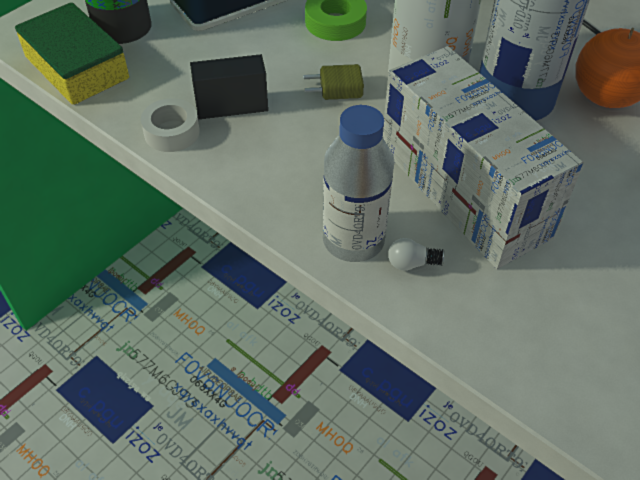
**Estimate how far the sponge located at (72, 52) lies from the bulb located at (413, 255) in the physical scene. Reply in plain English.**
~37.2 cm

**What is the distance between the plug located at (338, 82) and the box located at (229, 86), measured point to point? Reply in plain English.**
~10.2 cm

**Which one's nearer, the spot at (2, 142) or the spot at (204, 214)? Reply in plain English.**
Pretty sure it's the spot at (204, 214).

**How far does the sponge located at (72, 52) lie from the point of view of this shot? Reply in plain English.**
About 69.5 cm.

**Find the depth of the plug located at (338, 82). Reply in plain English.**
Maybe 69.8 cm.

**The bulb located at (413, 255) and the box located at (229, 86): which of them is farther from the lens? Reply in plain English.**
The box is the farther one.

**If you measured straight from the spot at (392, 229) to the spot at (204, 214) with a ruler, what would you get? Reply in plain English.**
Around 16.1 cm, point to point.

